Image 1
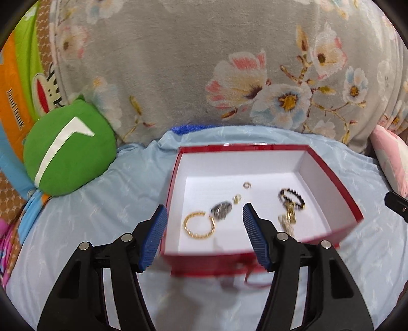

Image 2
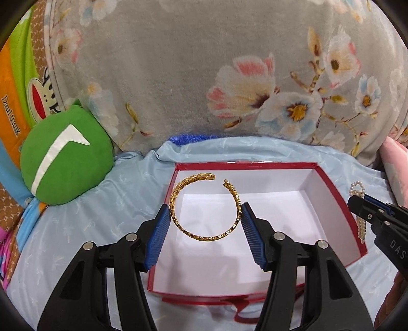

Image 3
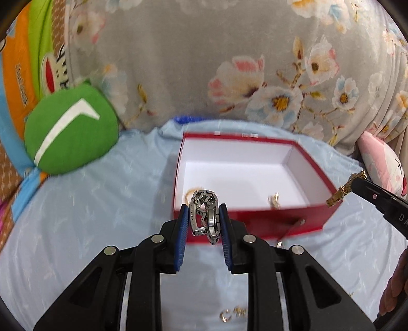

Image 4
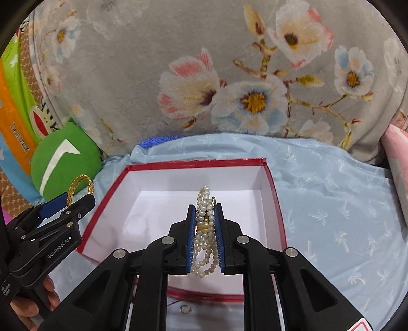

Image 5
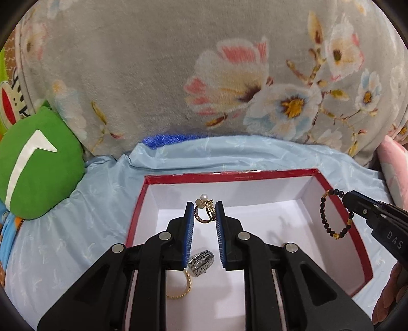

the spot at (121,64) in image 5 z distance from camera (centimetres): 23.4
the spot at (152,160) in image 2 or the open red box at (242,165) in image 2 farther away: spot at (152,160) in image 2
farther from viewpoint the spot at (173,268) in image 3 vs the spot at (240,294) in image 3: spot at (240,294) in image 3
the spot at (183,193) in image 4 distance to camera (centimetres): 38.2
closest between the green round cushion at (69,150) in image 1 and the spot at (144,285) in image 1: spot at (144,285) in image 1
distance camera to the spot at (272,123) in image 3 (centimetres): 55.3
